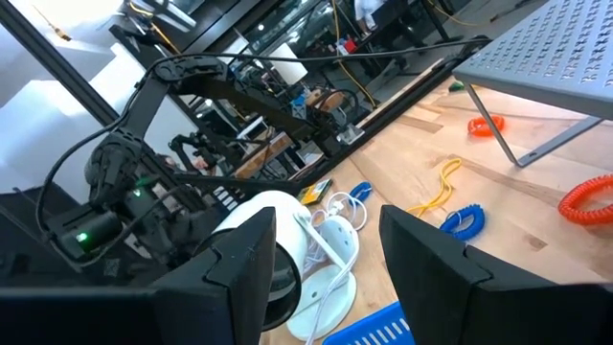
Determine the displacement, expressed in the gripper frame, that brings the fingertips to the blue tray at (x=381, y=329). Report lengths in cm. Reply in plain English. Roughly 5.0 cm to the right, 14.9 cm down and 9.3 cm forward.
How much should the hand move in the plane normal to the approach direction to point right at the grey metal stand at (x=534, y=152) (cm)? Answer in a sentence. To line the gripper up with the grey metal stand at (x=534, y=152) in its own frame, it should move 24.9 cm to the right and 4.7 cm down.
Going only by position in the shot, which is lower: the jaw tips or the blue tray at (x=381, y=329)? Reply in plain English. In the shot, the blue tray at (x=381, y=329) appears lower than the jaw tips.
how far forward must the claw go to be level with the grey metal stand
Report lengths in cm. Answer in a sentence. The grey metal stand is 24.1 cm ahead.
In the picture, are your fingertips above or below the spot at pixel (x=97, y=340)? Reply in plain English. The fingertips appear above the spot at pixel (x=97, y=340) in the picture.
